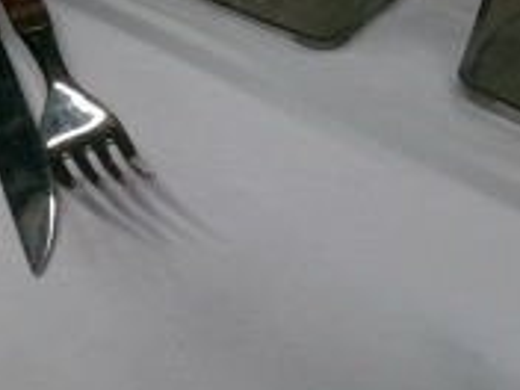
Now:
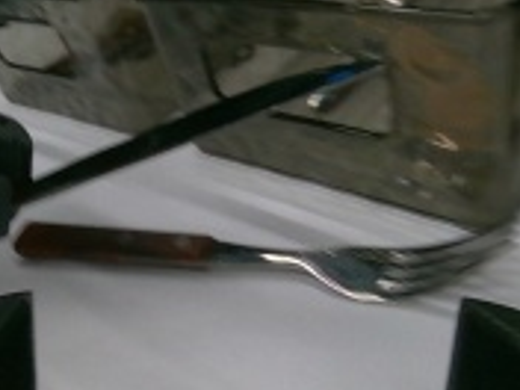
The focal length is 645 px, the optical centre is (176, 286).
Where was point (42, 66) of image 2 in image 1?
out of view
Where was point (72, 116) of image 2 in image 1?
out of view
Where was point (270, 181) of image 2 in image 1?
out of view
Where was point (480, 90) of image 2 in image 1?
out of view
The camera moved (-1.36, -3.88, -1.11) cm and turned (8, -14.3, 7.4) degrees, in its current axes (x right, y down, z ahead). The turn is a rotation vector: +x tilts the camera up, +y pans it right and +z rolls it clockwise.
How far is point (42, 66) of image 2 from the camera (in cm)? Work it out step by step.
Same point in image 1: out of view, so can't triangulate
Estimated depth ≈ 34.7 cm
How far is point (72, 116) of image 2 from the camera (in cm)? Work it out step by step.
Same point in image 1: out of view, so can't triangulate
Estimated depth ≈ 36.6 cm
